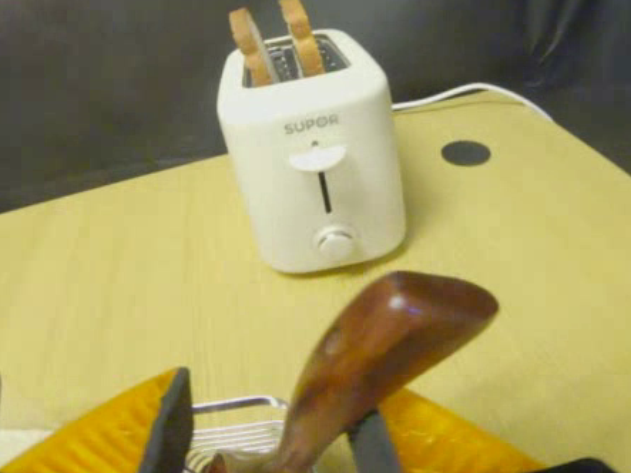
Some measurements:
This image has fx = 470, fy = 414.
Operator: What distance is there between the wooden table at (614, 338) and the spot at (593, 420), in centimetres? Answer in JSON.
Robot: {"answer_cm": 7.5}
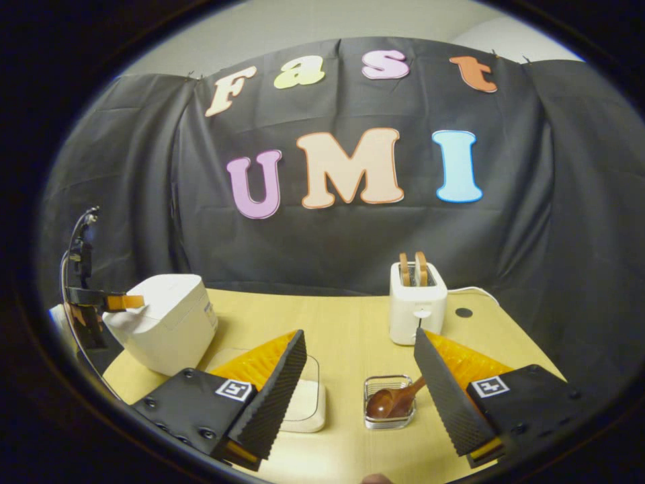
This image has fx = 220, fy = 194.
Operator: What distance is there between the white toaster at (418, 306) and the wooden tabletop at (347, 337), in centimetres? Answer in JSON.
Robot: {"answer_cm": 22.7}
